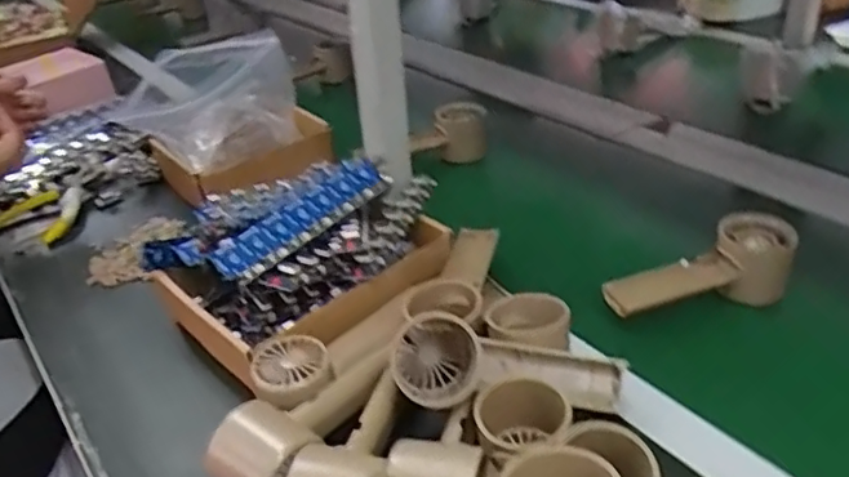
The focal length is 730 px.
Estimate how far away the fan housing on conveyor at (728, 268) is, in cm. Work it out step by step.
Edge pixels: (601, 286), (791, 271)
Real size ≈ 15.6 cm
Size in pixels = √((791 − 601)² + (286 − 271)²) = 191 px
Depth = focal length × real size / size in pixels = 730 × 15.6 / 191 = 59.6 cm
